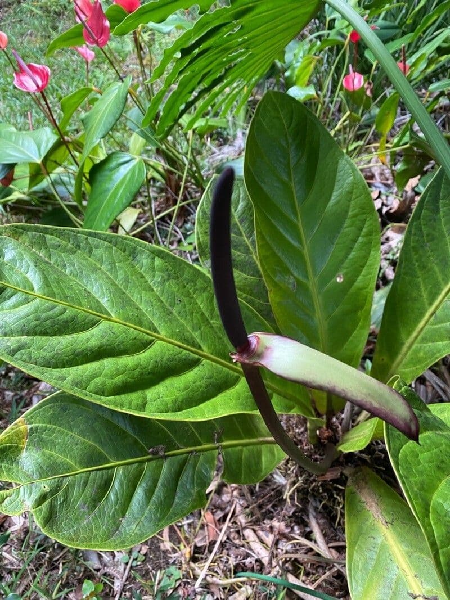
- distance camera to the leaf midrib located at (x=159, y=456): 0.56 meters.
- depth of the point at (x=379, y=175): 1.00 meters.
- distance from the leaf midrib located at (x=159, y=456) to the point at (x=379, y=175): 0.67 meters.
- the twig located at (x=215, y=547) depth (from camera): 0.68 meters.
